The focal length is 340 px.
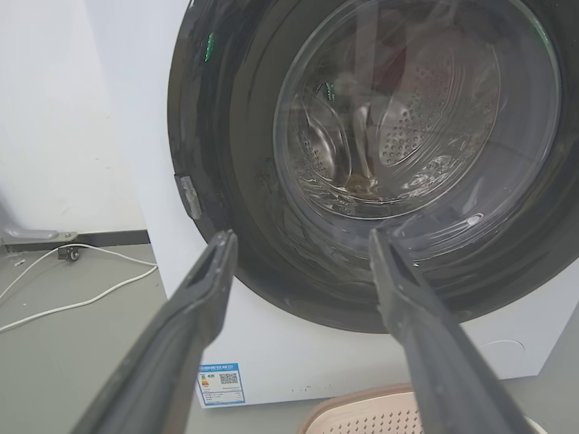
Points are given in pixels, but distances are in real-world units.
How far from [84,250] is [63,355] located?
0.478 metres

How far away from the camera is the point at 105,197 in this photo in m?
1.084

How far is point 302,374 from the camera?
560mm

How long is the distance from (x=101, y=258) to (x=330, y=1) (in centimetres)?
106.0

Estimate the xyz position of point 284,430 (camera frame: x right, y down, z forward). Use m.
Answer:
(-0.009, 0.382, 0.573)

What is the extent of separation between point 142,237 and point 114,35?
0.892 meters

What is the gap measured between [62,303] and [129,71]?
81.4 cm

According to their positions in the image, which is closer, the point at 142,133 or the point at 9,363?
the point at 142,133

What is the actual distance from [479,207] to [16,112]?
1.160 metres

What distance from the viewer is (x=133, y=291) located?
0.944 meters

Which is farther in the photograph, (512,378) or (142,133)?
(512,378)

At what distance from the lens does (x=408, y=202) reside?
475 millimetres

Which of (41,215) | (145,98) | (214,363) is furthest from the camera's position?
(41,215)

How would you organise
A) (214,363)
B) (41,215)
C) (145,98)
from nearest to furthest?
(145,98)
(214,363)
(41,215)

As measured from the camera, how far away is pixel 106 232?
1140 millimetres

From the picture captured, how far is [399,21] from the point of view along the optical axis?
0.353 meters

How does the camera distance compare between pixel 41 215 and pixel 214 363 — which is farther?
pixel 41 215

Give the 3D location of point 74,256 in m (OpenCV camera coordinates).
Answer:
(-0.686, 0.127, 1.107)

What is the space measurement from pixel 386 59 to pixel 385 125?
0.078 meters

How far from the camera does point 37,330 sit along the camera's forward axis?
827 mm

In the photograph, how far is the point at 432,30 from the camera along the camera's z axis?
361 mm

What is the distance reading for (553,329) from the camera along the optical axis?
0.544 m

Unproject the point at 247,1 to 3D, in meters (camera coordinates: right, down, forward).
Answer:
(-0.036, -0.186, 0.306)
